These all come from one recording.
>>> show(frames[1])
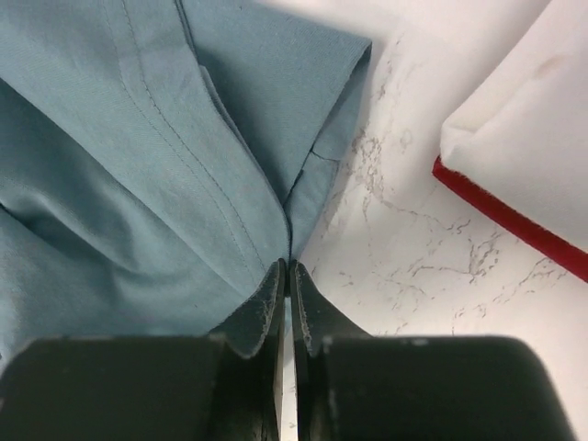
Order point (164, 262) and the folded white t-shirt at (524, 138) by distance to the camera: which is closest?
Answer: The folded white t-shirt at (524, 138) is nearer.
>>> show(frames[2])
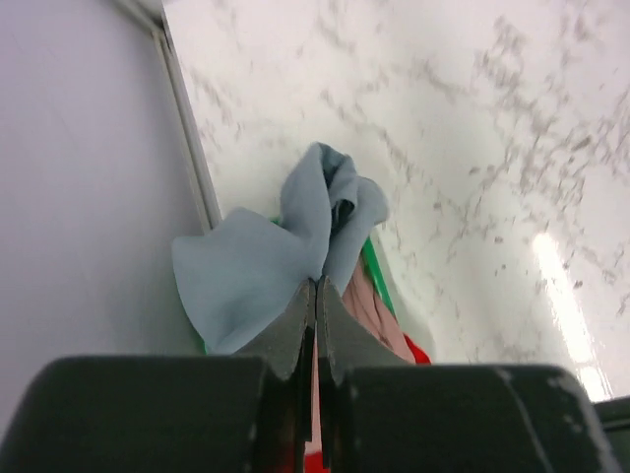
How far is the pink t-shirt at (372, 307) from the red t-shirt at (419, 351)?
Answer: roughly 7cm
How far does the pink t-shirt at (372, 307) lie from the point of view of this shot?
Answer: It's about 43cm away.
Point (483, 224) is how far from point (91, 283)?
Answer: I get 44cm.
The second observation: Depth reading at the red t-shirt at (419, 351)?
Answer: The depth is 43cm.
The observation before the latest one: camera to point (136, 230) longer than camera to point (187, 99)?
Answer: yes
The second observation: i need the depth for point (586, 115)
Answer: About 46cm.
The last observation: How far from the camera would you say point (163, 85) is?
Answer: Roughly 60cm from the viewpoint.
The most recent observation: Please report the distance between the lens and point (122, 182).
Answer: 46cm or so.
